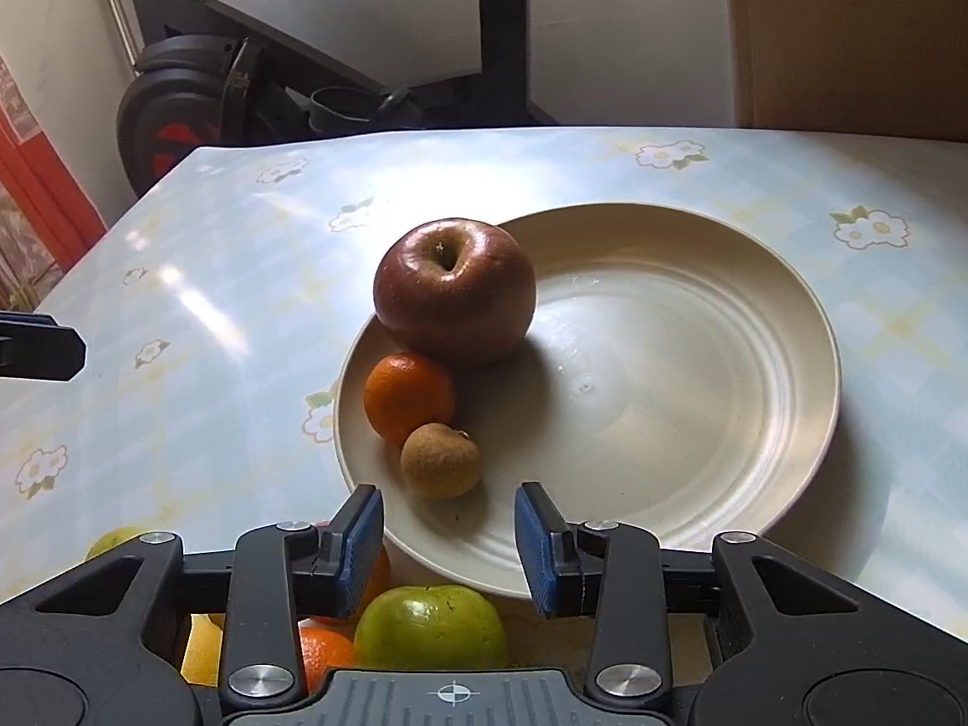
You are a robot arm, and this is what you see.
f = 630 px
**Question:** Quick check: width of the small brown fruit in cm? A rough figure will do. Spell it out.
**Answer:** three centimetres

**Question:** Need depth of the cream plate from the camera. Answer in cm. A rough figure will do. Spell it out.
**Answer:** twenty-four centimetres

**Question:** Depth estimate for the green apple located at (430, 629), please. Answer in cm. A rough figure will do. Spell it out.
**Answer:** fifteen centimetres

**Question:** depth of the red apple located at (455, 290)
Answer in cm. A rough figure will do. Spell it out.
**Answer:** twenty-three centimetres

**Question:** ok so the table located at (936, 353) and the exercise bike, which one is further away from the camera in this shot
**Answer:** the exercise bike

